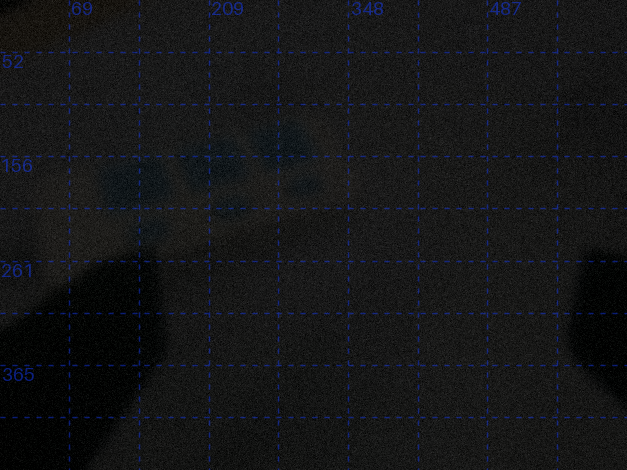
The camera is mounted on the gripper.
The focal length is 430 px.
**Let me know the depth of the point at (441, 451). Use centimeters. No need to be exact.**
19 centimetres or so.

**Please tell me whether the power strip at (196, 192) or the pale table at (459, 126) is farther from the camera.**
The pale table sits farther back.

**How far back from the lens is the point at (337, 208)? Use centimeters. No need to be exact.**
24 centimetres or so.

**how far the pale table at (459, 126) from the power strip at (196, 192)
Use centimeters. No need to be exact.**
Around 20 centimetres.

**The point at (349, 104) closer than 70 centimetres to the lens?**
yep

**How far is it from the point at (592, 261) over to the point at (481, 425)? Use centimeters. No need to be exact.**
Estimated: 15 centimetres.

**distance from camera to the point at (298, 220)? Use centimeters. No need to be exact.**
The depth is 23 centimetres.

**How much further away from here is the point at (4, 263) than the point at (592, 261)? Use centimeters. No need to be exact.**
by 13 centimetres

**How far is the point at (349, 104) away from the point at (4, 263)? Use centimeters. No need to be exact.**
I'd say 24 centimetres.

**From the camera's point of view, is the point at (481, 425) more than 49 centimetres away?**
nope

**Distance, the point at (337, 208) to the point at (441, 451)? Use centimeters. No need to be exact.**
Around 13 centimetres.

